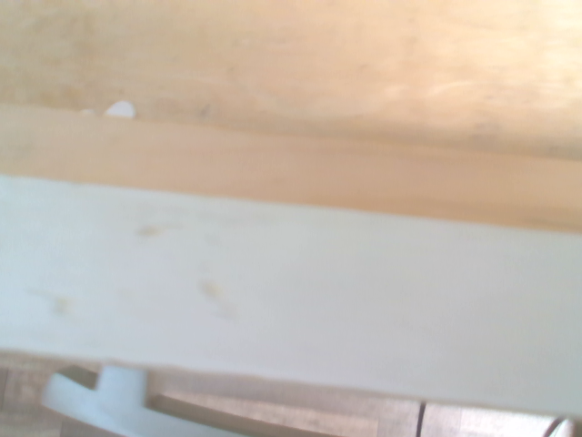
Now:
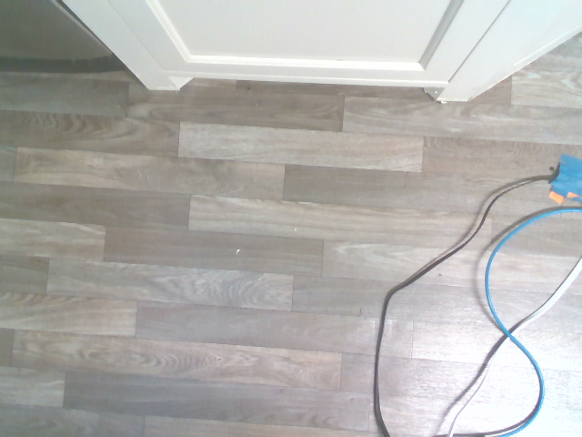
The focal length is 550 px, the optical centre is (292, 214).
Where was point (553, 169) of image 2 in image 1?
out of view
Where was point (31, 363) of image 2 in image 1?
[25, 406]
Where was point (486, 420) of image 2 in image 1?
out of view
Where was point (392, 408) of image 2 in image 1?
out of view
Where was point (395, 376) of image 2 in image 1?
out of view
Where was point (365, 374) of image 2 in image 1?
out of view
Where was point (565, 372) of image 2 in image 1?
out of view
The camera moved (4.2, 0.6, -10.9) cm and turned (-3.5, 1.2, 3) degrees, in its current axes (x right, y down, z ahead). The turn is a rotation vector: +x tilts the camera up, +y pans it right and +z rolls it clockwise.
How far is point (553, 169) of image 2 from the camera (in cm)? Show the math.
In image 1: out of view, so can't triangulate
Depth ≈ 99.5 cm
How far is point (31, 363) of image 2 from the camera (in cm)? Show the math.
In image 1: (25, 406)
Lens distortion: small
With the camera's turn undone = (25, 406) rotated by (3.5, -1.2, -3) degrees = (26, 385)
Disparity in y = 385 − 363 = 22 px
Pixels from centre = 385 − 214 = 171 px
Depth = (focal length × move down − pixels from centre × move ahead) ÷ disparity = (550 × 0.6 − 171 × (-10.9)) ÷ 22 = (330 − (-1863.9)) ÷ 22 = 2193.9 ÷ 22 = 99.7 cm
